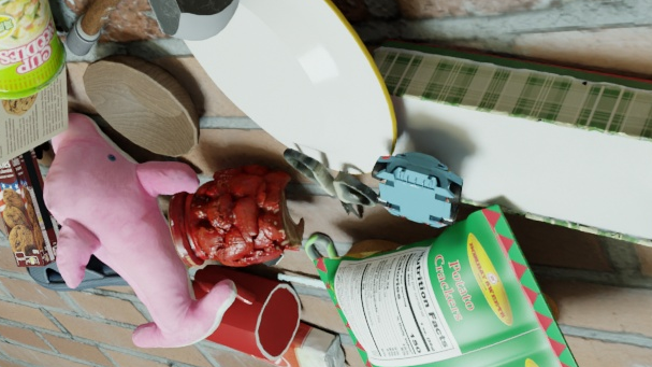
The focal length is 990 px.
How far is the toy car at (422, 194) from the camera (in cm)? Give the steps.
Edge pixels: (374, 177), (461, 178)
True size ≈ 6.0 cm
Size in the image = √((461 − 374)² + (178 − 177)²) = 87 px
Depth = focal length × true size ÷ size in the image = 990 × 6.0 ÷ 87 = 68.3 cm
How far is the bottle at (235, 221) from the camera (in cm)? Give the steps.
Edge pixels: (168, 219), (302, 219)
True size ≈ 12.1 cm
Size in the image = 302 − 168 = 134 px
Depth = focal length × true size ÷ size in the image = 990 × 12.1 ÷ 134 = 89.4 cm
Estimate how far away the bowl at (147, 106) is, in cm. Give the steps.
Edge pixels: (97, 60), (189, 152)
True size ≈ 11.4 cm
Size in the image = √((189 − 97)² + (152 − 60)²) = 130 px
Depth = focal length × true size ÷ size in the image = 990 × 11.4 ÷ 130 = 86.8 cm
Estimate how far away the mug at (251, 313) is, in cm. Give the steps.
Edge pixels: (192, 287), (300, 320)
True size ≈ 12.2 cm
Size in the image = √((300 − 192)² + (320 − 287)²) = 113 px
Depth = focal length × true size ÷ size in the image = 990 × 12.2 ÷ 113 = 106.9 cm
